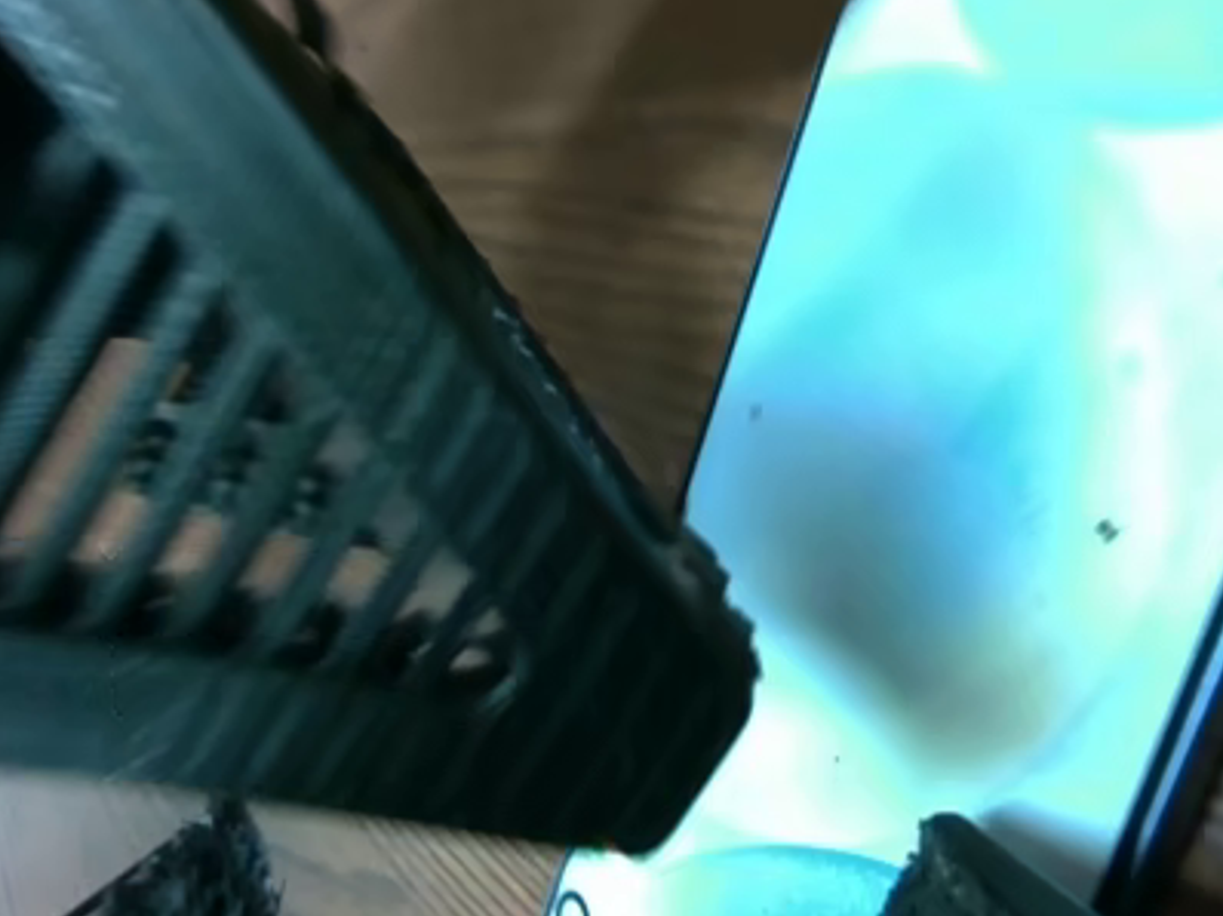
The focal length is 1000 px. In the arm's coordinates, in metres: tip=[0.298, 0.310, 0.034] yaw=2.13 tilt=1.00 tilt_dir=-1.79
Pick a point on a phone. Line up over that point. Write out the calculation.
Phone: at (1101, 232)
Where the gripper would land: (829, 829)
Gap right in the picture ~ 0.038 m
Gap up in the picture ~ 0.064 m
Picture right, in the arm's axes = (cos(yaw), sin(yaw)) = (cos(2.13), sin(2.13)) = (-0.531, 0.848)
Picture up, in the arm's axes = (-sin(yaw), cos(yaw)) = (-0.848, -0.531)
Move = gap right * picture right + gap up * picture up = 0.038 * (-0.531, 0.848) + 0.064 * (-0.848, -0.531) = (-0.074, -0.002) m
New position = tip + move = (0.298, 0.310) + (-0.074, -0.002) = (0.224, 0.308) m
Length of the move = sqrt((-0.074)**2 + (-0.002)**2) = 0.074 m
Lined up to begin with (within 0.02 m)? 0.074 >= 0.02, so no
